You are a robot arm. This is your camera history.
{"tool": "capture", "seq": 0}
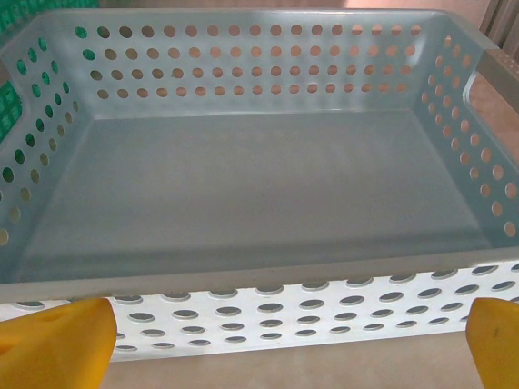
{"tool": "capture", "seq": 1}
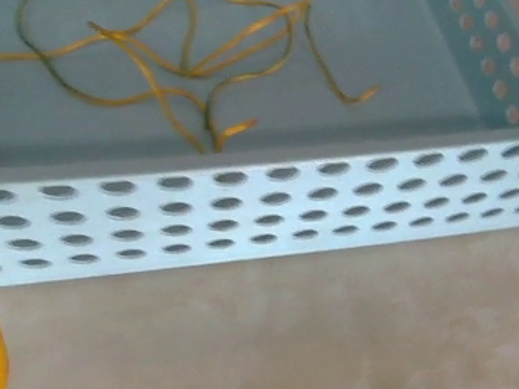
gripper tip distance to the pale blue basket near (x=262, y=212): 9 centimetres
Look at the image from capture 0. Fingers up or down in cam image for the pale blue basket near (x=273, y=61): up
